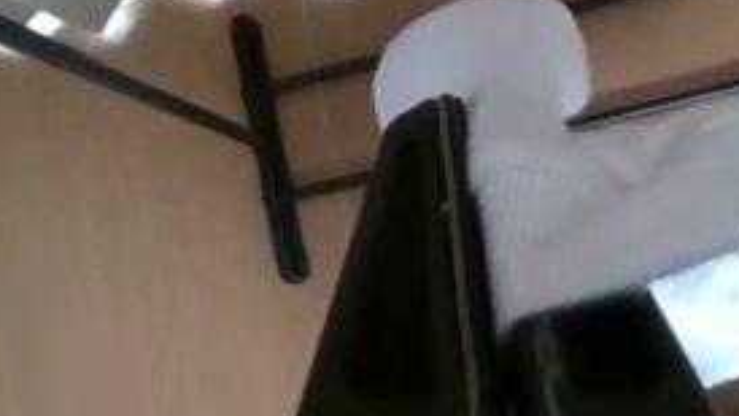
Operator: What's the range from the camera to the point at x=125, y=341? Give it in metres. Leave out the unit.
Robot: 1.35
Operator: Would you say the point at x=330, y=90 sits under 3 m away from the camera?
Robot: Yes.
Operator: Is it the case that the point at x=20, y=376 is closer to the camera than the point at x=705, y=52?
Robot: No.
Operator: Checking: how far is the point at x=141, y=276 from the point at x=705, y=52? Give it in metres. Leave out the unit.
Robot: 0.88
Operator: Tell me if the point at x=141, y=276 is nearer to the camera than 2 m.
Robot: Yes.
